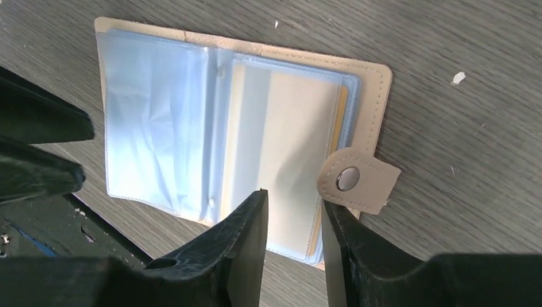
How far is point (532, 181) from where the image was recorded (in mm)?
125

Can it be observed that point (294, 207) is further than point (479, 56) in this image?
Yes

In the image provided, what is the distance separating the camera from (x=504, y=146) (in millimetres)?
127

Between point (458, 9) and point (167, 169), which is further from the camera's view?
point (167, 169)

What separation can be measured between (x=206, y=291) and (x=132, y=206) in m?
0.191

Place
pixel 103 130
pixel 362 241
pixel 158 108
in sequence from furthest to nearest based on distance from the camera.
pixel 103 130 → pixel 158 108 → pixel 362 241

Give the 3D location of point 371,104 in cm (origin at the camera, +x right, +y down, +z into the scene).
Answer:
(4.2, -2.0, 14.2)

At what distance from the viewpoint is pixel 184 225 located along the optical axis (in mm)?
215

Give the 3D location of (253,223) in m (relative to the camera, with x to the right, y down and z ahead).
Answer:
(-0.006, 0.023, 0.110)

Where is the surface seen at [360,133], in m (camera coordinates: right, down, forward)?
(0.039, -0.009, 0.147)

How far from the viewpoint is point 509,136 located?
0.125 meters

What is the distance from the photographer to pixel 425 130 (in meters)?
0.138

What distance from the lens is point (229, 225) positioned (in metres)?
0.104

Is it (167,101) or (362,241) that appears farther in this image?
(167,101)

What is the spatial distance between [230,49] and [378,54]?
7.0cm

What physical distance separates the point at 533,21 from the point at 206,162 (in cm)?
15.5

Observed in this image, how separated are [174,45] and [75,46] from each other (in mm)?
78

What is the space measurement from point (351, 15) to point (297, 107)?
0.045 metres

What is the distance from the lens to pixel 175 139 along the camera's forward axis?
7.61 inches

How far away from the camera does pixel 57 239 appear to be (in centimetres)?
27.8

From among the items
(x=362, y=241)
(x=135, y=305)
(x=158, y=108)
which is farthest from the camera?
(x=158, y=108)

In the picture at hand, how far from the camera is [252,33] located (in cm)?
16.2

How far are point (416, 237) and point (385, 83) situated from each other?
0.071 m
